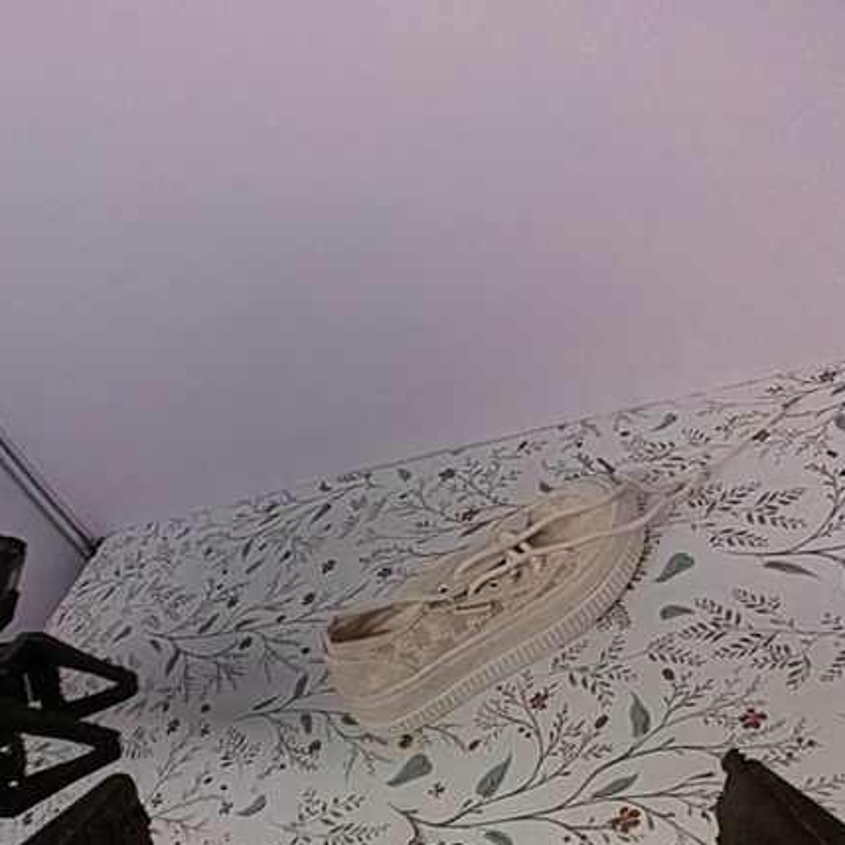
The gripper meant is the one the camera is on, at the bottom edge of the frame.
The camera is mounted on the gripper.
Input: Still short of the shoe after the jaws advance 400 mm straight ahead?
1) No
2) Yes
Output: 1) No
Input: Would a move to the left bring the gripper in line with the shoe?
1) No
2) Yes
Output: 1) No
